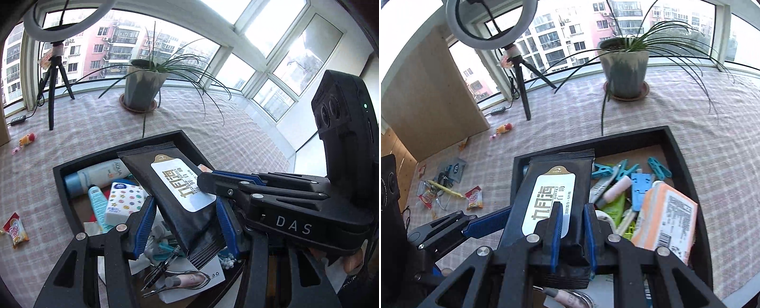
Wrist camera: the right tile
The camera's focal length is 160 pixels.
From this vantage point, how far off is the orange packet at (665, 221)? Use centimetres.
Its depth is about 16.1 centimetres.
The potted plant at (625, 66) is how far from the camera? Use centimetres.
Approximately 32.1 centimetres.
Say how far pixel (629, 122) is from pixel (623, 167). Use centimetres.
About 13.4 centimetres.
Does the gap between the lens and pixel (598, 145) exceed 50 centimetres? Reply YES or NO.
NO
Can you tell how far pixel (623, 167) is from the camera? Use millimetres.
I'd say 290 millimetres.
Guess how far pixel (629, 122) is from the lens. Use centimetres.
It's about 36.9 centimetres away.
